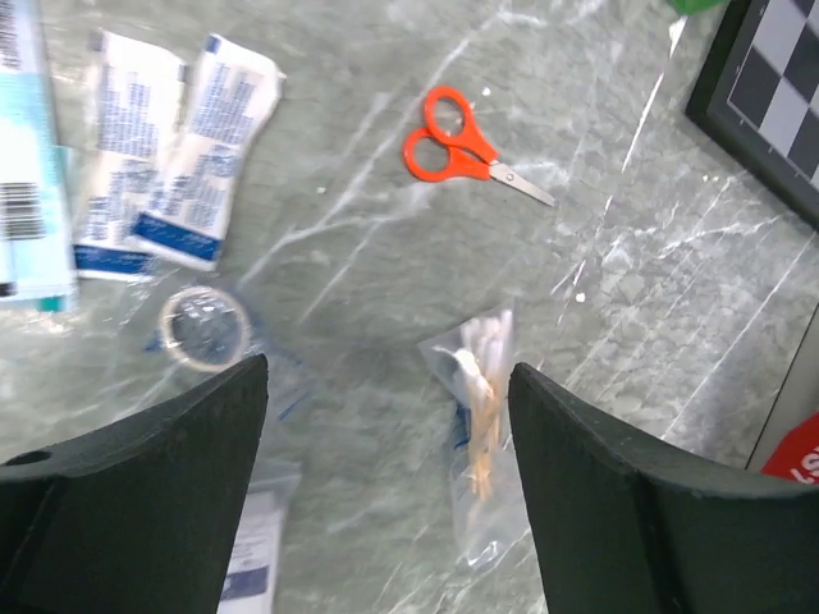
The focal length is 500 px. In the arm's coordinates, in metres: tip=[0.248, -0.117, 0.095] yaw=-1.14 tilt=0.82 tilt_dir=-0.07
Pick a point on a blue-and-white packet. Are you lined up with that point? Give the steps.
Blue-and-white packet: at (237, 83)
Spot straight below the gripper: (306, 316)
Error right in the picture ≈ -0.028 m
Error up in the picture ≈ 0.093 m
Picture right, in the arm's axes = (cos(yaw), sin(yaw)) = (cos(-1.14), sin(-1.14)) = (0.418, -0.909)
Picture up, in the arm's axes = (-sin(yaw), cos(yaw)) = (0.909, 0.418)
Move = error right × picture right + error up × picture up = -0.028 × (0.418, -0.909) + 0.093 × (0.909, 0.418) = (0.073, 0.064) m
Target = tip + move = (0.248, -0.117) + (0.073, 0.064) = (0.321, -0.053) m
Length of the move = √(0.073² + 0.064²) = 0.097 m
Lined up (within 0.02 m)? 0.097 ≥ 0.02, so no
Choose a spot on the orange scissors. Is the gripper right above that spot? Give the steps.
Orange scissors: at (484, 166)
Spot straight below the gripper: (306, 316)
Error right in the picture ≈ 0.089 m
Error up in the picture ≈ 0.069 m
Picture right, in the arm's axes = (cos(yaw), sin(yaw)) = (cos(-1.14), sin(-1.14)) = (0.418, -0.909)
Picture up, in the arm's axes = (-sin(yaw), cos(yaw)) = (0.909, 0.418)
Move = error right × picture right + error up × picture up = 0.089 × (0.418, -0.909) + 0.069 × (0.909, 0.418) = (0.100, -0.052) m
Target = tip + move = (0.248, -0.117) + (0.100, -0.052) = (0.348, -0.169) m
Length of the move = √(0.100² + (-0.052)²) = 0.113 m
Lined up (within 0.02 m)? 0.113 ≥ 0.02, so no
